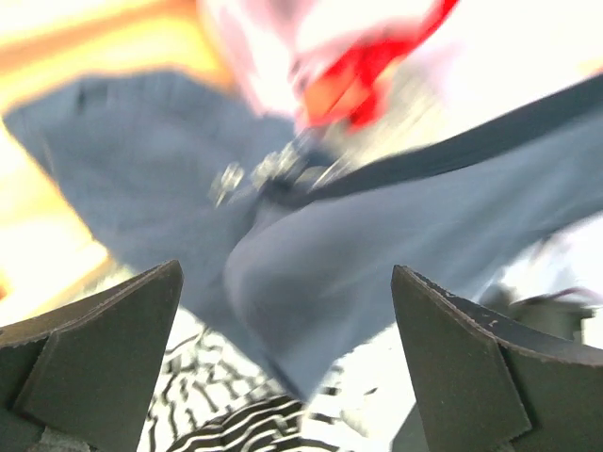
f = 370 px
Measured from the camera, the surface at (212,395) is 29.9 cm away.
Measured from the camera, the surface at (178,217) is 31.8 cm away.
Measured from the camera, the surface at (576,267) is 65.9 cm away.
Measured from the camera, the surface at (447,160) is 17.1 cm away.
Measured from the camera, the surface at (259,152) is 33.7 cm away.
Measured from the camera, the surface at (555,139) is 14.5 cm away.
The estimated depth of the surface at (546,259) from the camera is 63.7 cm.
